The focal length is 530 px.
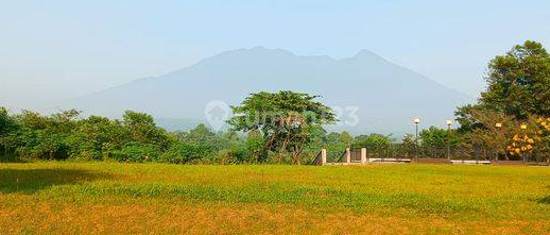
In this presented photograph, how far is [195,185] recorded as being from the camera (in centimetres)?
1785

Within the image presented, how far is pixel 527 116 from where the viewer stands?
56235 millimetres

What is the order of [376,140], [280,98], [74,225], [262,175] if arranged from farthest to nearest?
1. [376,140]
2. [280,98]
3. [262,175]
4. [74,225]

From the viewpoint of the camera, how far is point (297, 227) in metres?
12.7

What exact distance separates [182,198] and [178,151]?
20.0 meters

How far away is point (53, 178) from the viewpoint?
19216 millimetres

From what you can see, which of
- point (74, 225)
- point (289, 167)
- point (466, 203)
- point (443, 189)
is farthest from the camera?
point (289, 167)

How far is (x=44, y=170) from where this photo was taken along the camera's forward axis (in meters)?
22.9

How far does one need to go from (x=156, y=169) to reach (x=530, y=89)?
154 ft

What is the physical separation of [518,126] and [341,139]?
19.1m

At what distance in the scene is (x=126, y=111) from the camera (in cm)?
3782

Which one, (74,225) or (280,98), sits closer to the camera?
(74,225)

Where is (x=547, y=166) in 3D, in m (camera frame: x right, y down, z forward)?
(21.82, 3.91, 41.87)

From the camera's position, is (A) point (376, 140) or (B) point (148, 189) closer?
(B) point (148, 189)

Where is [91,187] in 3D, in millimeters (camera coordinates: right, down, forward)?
(-5701, 2182, 16453)

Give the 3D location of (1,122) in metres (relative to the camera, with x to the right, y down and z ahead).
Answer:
(-16.96, 0.33, 32.84)

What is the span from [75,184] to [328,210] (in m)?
8.43

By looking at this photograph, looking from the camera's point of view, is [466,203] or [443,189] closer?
[466,203]

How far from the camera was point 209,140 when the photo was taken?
59.9m

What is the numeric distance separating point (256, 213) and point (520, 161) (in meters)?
41.3

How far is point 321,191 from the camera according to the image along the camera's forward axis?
16912mm

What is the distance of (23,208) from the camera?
13.7 metres

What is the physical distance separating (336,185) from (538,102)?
1789 inches
